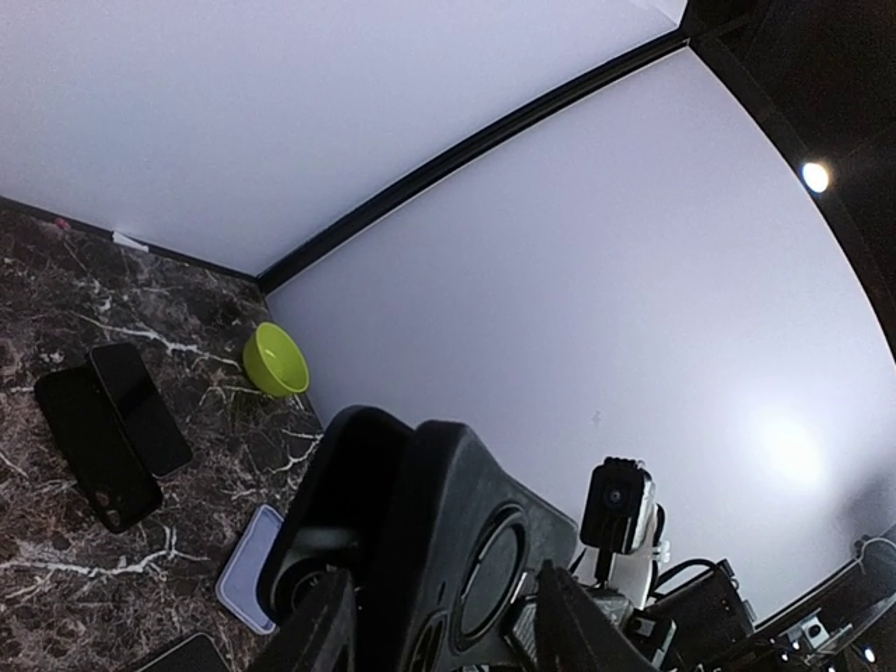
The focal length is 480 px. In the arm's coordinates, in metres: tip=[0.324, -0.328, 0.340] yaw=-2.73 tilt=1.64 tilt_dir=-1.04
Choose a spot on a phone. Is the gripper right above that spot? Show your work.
Phone: at (150, 427)
Where the gripper would land: (414, 606)
Offset right in the image ~ -0.054 m
Offset up in the image ~ 0.297 m
Image right, in the arm's axes = (cos(yaw), sin(yaw)) = (cos(-2.73), sin(-2.73)) = (-0.916, -0.400)
Image up, in the arm's axes = (-sin(yaw), cos(yaw)) = (0.400, -0.916)
Move = offset right * image right + offset up * image up = -0.054 * (-0.916, -0.400) + 0.297 * (0.400, -0.916) = (0.168, -0.250) m
New position = tip + move = (0.324, -0.328) + (0.168, -0.250) = (0.492, -0.578) m
Length of the move = sqrt(0.168**2 + (-0.250)**2) = 0.301 m
Lined up (within 0.02 m)? 0.301 >= 0.02, so no
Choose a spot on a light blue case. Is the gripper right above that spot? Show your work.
Light blue case: at (234, 588)
Where the gripper would land: (414, 606)
Offset right in the image ~ 0.117 m, after correcting for the viewing angle (in raw pixels, the point is left of the landing spot)
Offset up in the image ~ 0.243 m
Image right, in the arm's axes = (cos(yaw), sin(yaw)) = (cos(-2.73), sin(-2.73)) = (-0.916, -0.400)
Image up, in the arm's axes = (-sin(yaw), cos(yaw)) = (0.400, -0.916)
Move = offset right * image right + offset up * image up = 0.117 * (-0.916, -0.400) + 0.243 * (0.400, -0.916) = (-0.010, -0.269) m
New position = tip + move = (0.324, -0.328) + (-0.010, -0.269) = (0.314, -0.597) m
Length of the move = sqrt((-0.010)**2 + (-0.269)**2) = 0.269 m
Lined up (within 0.02 m)? 0.269 >= 0.02, so no
